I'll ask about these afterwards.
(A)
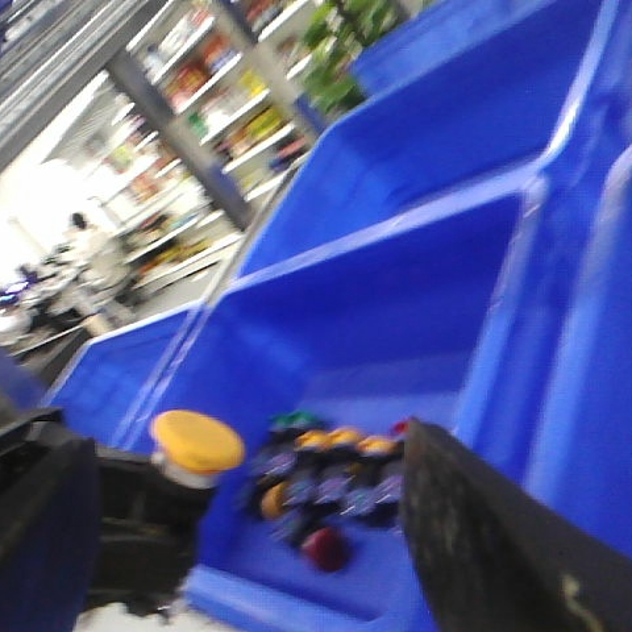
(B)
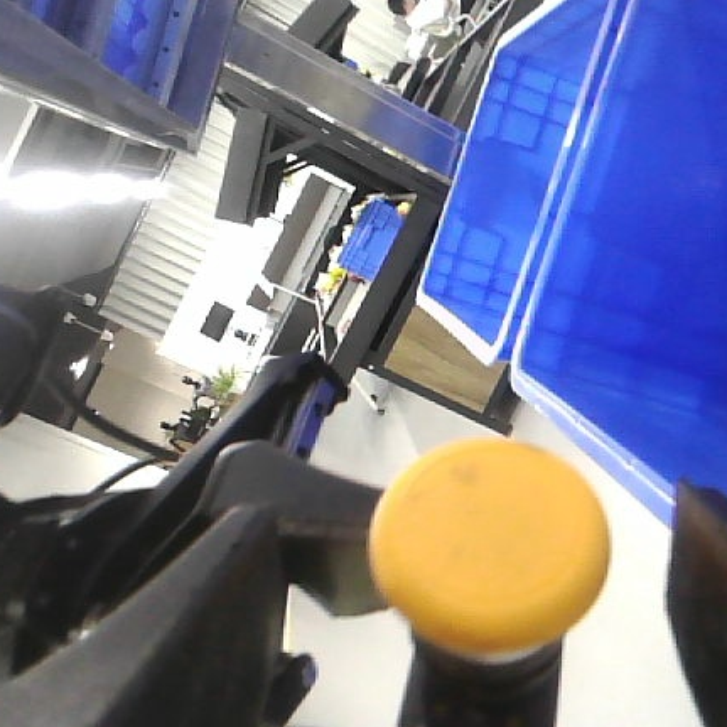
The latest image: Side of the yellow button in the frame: right.
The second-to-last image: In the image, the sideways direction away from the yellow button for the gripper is right.
